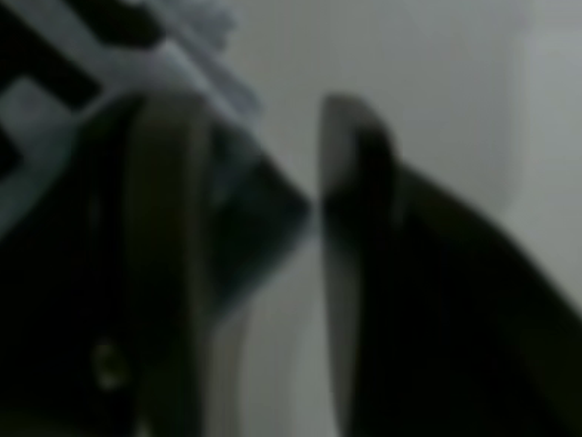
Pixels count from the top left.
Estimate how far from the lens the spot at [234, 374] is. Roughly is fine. Approximately 5 inches.
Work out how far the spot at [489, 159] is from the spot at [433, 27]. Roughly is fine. Approximately 1 inch.
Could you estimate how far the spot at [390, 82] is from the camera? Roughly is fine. Approximately 5 inches.
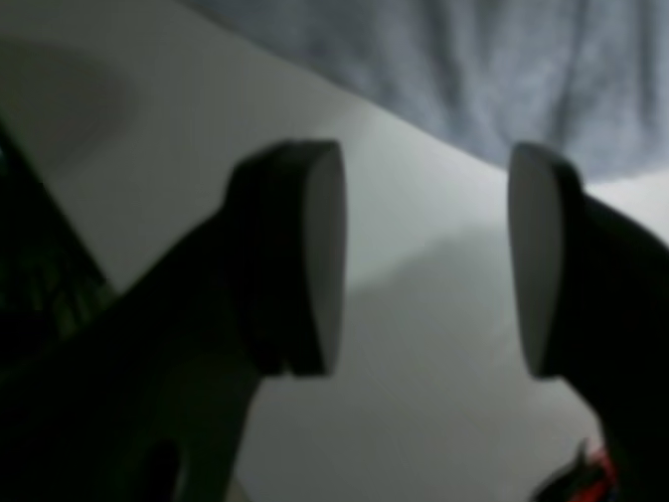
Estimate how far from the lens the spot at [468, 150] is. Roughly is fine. Approximately 8 inches.
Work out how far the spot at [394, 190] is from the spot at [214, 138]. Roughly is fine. Approximately 3 inches.
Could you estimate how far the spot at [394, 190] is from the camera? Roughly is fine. Approximately 8 inches.
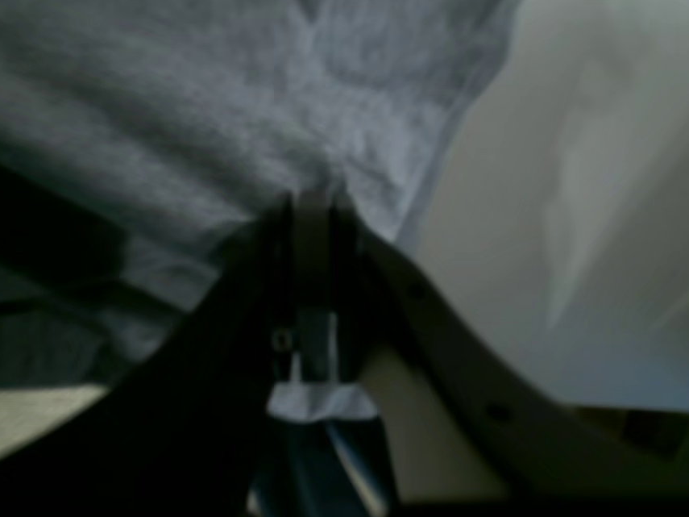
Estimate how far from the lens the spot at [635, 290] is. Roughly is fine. Approximately 14 inches.
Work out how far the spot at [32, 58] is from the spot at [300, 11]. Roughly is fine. Approximately 4 inches.
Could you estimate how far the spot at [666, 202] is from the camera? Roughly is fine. Approximately 14 inches.
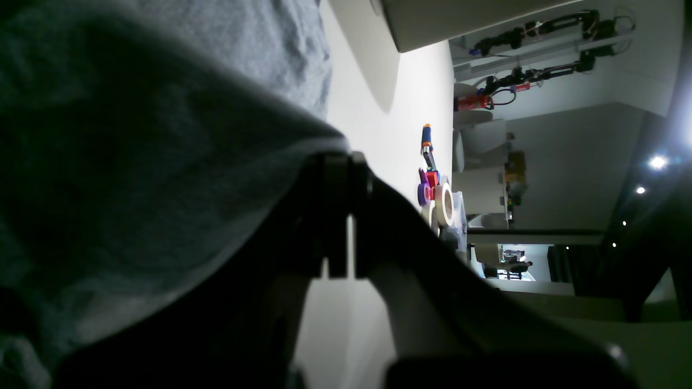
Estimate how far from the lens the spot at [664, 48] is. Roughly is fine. Approximately 112 inches.
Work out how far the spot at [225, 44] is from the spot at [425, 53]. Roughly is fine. Approximately 31 inches.
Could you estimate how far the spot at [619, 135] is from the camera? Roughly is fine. Approximately 141 inches.
